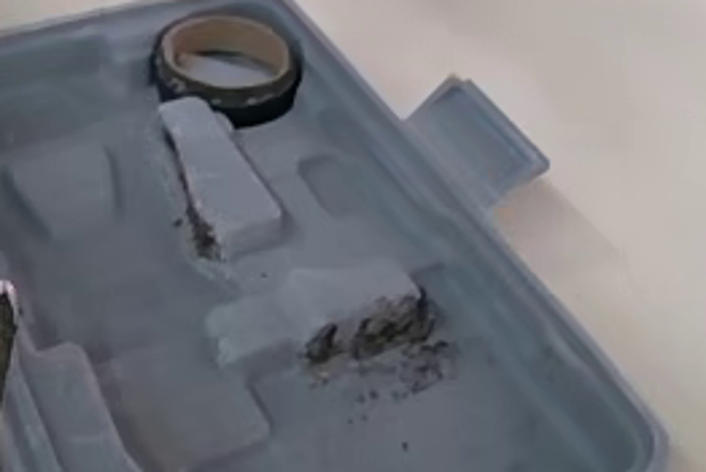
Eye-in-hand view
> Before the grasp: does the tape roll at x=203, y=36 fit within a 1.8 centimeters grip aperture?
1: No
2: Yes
1: No
